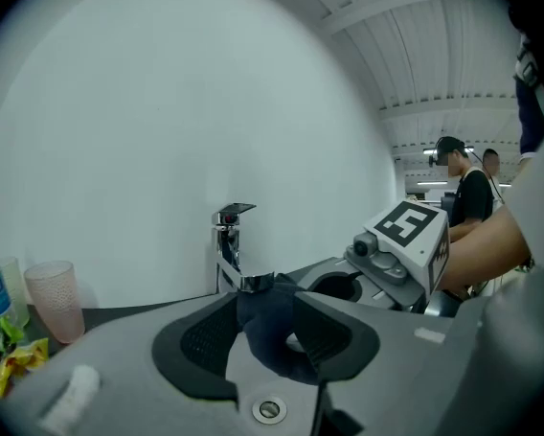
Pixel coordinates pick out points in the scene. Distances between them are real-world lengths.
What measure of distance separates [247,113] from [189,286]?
43.0 centimetres

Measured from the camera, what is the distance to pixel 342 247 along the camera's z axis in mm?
712

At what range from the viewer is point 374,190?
48.24 inches

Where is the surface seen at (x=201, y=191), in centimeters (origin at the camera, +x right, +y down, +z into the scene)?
(-13.8, -5.4, 26.3)

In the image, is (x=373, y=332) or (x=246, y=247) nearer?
(x=373, y=332)

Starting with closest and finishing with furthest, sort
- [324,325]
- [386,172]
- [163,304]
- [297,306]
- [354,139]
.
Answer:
[324,325], [297,306], [163,304], [354,139], [386,172]

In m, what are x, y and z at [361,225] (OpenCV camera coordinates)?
(0.629, 0.049, 0.934)

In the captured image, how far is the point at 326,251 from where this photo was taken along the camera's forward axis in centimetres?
59.1

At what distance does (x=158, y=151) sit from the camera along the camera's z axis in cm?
20.4

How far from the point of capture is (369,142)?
1.18 m

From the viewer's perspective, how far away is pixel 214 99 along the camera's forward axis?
26.6 cm

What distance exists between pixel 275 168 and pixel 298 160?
4.56 inches

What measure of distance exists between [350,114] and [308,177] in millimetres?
842

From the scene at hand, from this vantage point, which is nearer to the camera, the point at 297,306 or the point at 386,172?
the point at 297,306

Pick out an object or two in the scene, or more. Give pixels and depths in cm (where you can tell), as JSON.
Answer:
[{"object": "hanging cloth", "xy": [276, 332], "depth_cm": 9.9}, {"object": "drain", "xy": [270, 409]}]

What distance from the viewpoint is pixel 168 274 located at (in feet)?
0.71

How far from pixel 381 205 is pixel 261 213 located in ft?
5.58

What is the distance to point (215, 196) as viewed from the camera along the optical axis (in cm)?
28.3
